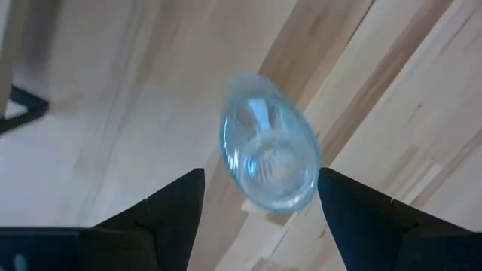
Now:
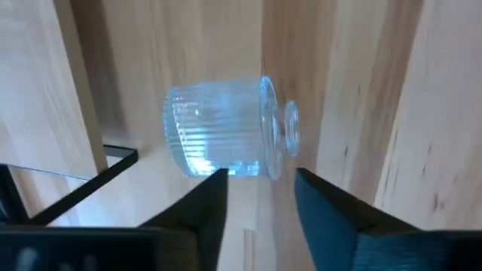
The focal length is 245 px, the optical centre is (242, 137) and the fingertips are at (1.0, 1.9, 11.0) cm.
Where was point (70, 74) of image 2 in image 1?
out of view
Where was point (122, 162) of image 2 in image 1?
[26, 116]
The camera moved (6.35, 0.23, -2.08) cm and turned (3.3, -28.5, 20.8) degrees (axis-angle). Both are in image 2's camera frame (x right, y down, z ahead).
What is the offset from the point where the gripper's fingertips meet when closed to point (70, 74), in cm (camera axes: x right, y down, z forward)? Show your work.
In image 1: out of view, so can't triangulate
Depth by eye ≈ 16.1 cm
Right of the camera ≈ -11.5 cm
Down from the camera ≈ -4.2 cm
From the fingertips = (right, down, depth) − fingertips = (-11.5, -4.2, 16.1) − (1.0, 1.9, 11.0) = (-12.5, -6.1, 5.1) cm
If I closed now, would that point be between the fingertips? no
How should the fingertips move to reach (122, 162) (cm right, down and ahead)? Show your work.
In image 1: (26, 116)
Lens distortion: small
With the camera's turn undone = (26, 116) rotated by (-3.3, 28.5, -20.8) degrees = (191, 175)
Shift in x = 191 − 122 = 69 px
Pixels from centre = 191 − 242 = -51 px
Depth = (focal length × move right − pixels from centre × move ahead) / shift = (245 × 6.35 − (-51) × (-2.08)) / 69 = (1555.75 − 106.08) / 69 = 1449.67 / 69 = 21.0 cm
Right of the camera = (x − centre x) × depth / focal length = (122 − 242) × 21.0 / 245 = -10.3 cm
Down from the camera = (y − centre y) × depth / focal length = (162 − 137) × 21.0 / 245 = 2.1 cm
From the fingertips = (right, down, depth) − fingertips = (-10.3, 2.1, 21.0) − (1.0, 1.9, 11.0) = (-11.3, 0.2, 10.0) cm
If I closed now, would that point be between the fingertips? no
